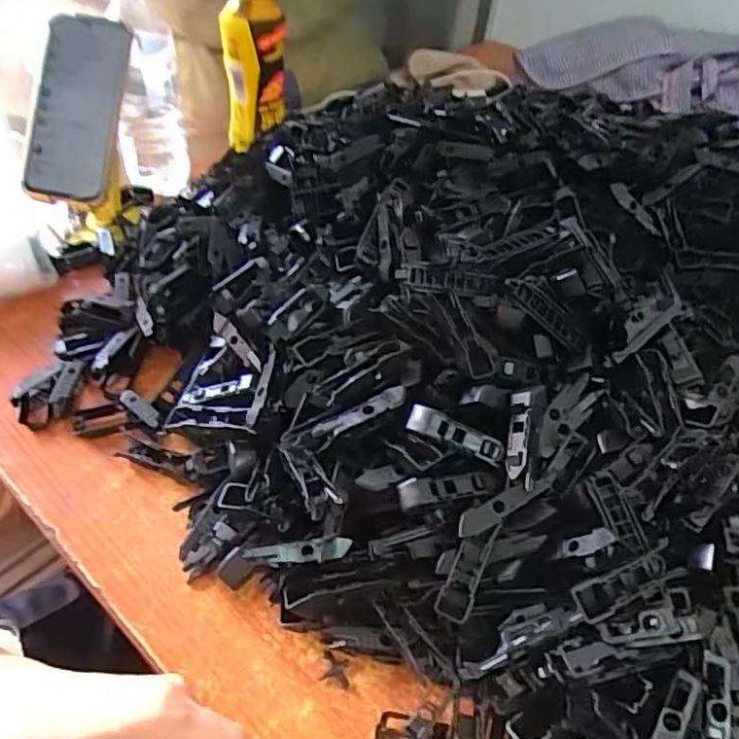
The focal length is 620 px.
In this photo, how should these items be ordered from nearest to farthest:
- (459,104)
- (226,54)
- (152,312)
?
(152,312)
(459,104)
(226,54)

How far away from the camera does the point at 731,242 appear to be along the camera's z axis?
561 mm

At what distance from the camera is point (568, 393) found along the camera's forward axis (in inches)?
15.82

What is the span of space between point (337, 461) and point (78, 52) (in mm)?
433

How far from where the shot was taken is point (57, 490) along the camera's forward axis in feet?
1.407

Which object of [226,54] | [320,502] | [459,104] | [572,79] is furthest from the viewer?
[572,79]

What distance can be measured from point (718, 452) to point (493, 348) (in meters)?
0.147

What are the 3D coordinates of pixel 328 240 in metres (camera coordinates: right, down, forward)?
(-0.032, -0.098, 0.470)

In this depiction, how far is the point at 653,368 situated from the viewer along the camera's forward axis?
418 millimetres

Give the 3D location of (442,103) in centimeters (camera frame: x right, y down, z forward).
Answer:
(6.4, -23.4, 54.3)

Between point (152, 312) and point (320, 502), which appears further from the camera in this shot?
point (152, 312)

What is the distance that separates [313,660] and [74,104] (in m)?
0.501

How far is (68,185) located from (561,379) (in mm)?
460

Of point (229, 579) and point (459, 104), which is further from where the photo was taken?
point (459, 104)

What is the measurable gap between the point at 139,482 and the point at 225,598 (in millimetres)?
110

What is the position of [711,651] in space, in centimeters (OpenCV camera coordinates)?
(17.3, 14.3, 32.0)

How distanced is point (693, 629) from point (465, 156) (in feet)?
1.221

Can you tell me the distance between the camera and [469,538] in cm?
36.1

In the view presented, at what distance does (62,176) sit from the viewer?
0.553 metres

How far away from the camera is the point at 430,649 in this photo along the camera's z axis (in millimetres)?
351

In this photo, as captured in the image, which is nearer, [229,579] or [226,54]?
[229,579]

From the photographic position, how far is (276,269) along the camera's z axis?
1.590 feet

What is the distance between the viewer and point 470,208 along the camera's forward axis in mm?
480
